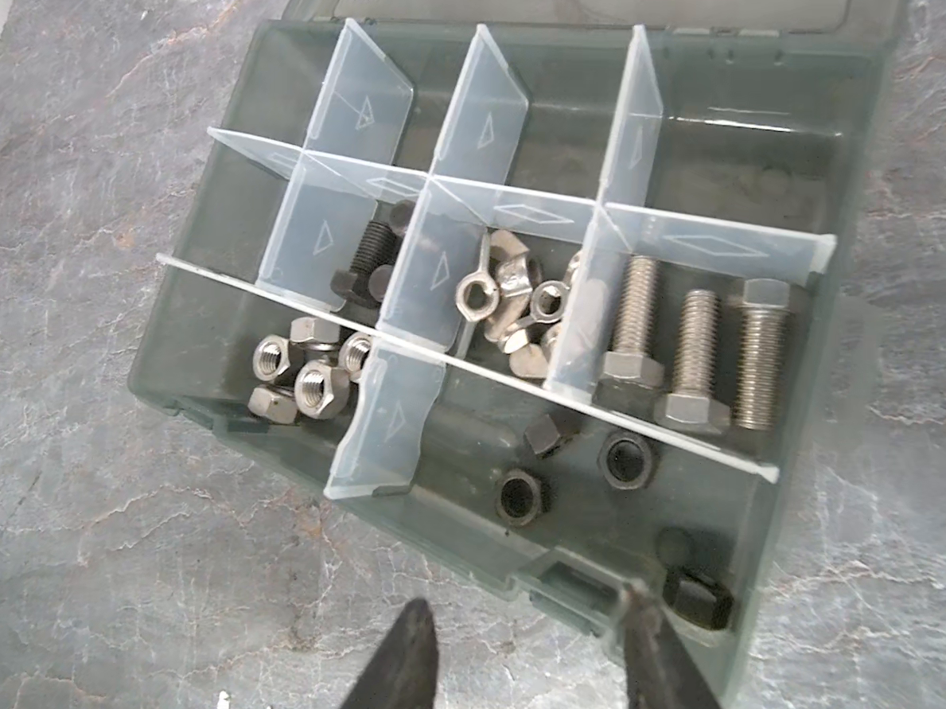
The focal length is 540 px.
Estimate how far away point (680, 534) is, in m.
0.206
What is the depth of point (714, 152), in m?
0.228
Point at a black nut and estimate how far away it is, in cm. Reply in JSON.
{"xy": [694, 594], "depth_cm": 18.1}
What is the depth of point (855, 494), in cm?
18.9
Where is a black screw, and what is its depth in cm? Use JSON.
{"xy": [376, 247], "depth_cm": 27.1}
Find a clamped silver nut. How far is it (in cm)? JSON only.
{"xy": [324, 386], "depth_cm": 26.0}
